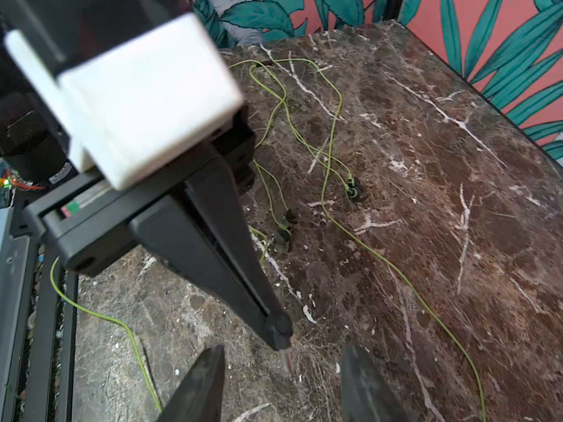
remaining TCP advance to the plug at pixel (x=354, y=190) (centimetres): 33.4
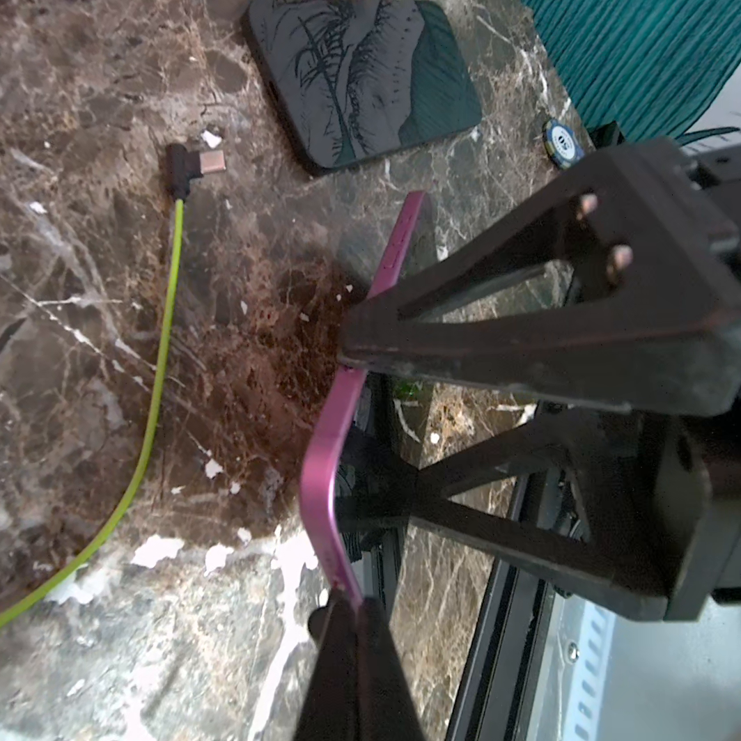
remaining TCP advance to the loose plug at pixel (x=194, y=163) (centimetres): 11.2
